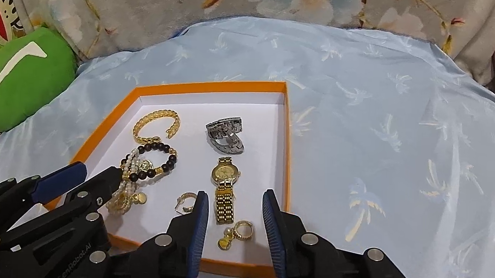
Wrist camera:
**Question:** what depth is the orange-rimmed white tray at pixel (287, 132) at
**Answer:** 7.4 inches.

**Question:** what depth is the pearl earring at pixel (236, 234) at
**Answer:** 5.8 inches.

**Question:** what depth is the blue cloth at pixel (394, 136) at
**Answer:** 7.8 inches.

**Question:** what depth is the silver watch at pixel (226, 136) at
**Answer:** 8.5 inches.

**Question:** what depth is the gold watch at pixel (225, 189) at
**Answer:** 6.8 inches.

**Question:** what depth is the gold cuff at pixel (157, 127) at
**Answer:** 10.1 inches.

